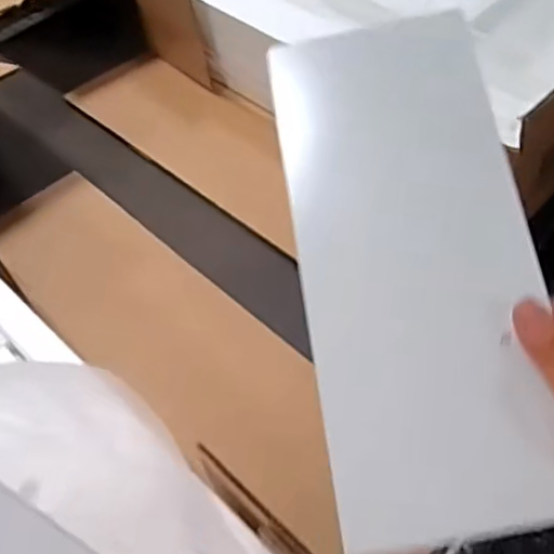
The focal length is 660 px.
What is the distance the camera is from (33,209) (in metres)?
0.820

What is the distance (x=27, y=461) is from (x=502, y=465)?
399 mm

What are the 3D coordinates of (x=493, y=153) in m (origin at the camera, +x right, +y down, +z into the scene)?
(0.121, -0.069, 0.357)

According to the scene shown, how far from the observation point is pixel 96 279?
0.723m

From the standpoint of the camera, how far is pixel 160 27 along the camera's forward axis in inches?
37.53

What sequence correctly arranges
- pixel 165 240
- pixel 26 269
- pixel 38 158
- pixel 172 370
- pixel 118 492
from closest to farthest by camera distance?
pixel 118 492 → pixel 172 370 → pixel 26 269 → pixel 165 240 → pixel 38 158

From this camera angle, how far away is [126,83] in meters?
0.970

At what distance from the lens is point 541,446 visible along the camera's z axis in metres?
0.311

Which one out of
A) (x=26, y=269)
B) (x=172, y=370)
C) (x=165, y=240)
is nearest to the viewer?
(x=172, y=370)

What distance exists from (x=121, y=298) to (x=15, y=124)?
356 millimetres

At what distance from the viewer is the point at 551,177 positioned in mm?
723

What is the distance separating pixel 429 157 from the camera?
14.61 inches

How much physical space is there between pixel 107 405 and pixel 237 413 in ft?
0.333

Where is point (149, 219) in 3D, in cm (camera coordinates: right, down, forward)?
(-15.2, -7.1, 82.8)

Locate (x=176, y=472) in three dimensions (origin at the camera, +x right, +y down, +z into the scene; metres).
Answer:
(-0.073, 0.145, 0.517)

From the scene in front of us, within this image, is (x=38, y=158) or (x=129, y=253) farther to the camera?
(x=38, y=158)

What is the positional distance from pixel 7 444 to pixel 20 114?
506 mm

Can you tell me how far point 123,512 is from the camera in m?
0.514

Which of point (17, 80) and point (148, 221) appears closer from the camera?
point (148, 221)

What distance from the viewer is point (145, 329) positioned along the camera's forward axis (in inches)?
26.03

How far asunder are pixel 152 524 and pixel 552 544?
32.84 inches

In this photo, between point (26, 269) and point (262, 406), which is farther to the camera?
point (26, 269)

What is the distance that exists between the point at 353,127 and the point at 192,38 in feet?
1.959
